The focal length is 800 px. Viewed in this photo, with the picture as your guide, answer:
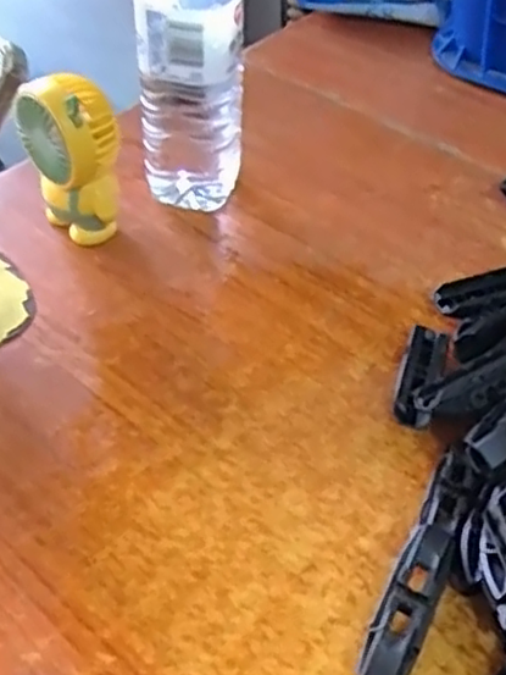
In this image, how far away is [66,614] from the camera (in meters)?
0.362

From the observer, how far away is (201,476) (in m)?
0.412

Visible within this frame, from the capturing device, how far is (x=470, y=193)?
59.0 cm

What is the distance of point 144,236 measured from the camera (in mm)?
535

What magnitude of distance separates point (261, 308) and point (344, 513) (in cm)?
14.5

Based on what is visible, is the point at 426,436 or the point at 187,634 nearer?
the point at 187,634

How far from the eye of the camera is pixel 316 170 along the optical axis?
0.596 meters

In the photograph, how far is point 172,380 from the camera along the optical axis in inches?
17.64

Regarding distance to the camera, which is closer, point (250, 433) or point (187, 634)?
point (187, 634)

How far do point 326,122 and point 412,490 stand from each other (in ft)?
1.131

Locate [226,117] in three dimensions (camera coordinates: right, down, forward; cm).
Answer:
(-1.8, -14.4, 51.2)

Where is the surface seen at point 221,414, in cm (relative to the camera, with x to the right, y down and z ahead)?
(-1.7, 4.1, 43.9)

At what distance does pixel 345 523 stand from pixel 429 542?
0.049 meters

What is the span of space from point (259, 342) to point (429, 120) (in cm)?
30.5

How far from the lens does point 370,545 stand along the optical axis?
390mm

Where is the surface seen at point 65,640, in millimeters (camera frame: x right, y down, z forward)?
(-80, 129, 355)

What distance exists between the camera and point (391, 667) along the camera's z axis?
336mm

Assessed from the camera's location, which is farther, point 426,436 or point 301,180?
point 301,180

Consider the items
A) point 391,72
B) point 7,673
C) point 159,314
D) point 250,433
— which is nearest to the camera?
point 7,673

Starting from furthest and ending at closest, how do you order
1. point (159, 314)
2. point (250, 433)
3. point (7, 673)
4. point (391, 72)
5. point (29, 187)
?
point (391, 72) > point (29, 187) > point (159, 314) > point (250, 433) > point (7, 673)

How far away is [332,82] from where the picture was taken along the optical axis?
68.7 cm

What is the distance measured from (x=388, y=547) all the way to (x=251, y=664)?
85 mm

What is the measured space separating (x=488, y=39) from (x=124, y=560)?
52.6cm
